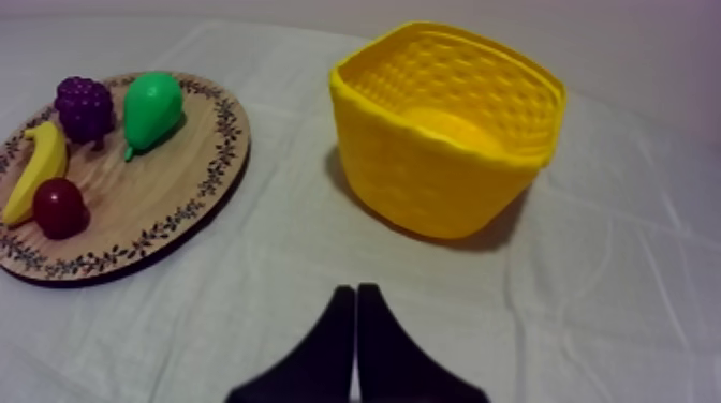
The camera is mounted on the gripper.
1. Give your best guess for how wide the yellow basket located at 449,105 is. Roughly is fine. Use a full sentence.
The yellow basket located at 449,105 has a width of 16 centimetres.
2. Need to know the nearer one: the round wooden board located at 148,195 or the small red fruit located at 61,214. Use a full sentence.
Between the small red fruit located at 61,214 and the round wooden board located at 148,195, the nearer to the camera turns out to be the small red fruit.
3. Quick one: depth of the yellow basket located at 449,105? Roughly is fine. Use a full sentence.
The yellow basket located at 449,105 is at a depth of 47 centimetres.
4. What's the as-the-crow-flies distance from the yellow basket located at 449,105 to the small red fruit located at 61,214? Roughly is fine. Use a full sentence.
The distance from the yellow basket located at 449,105 to the small red fruit located at 61,214 is 41 centimetres.
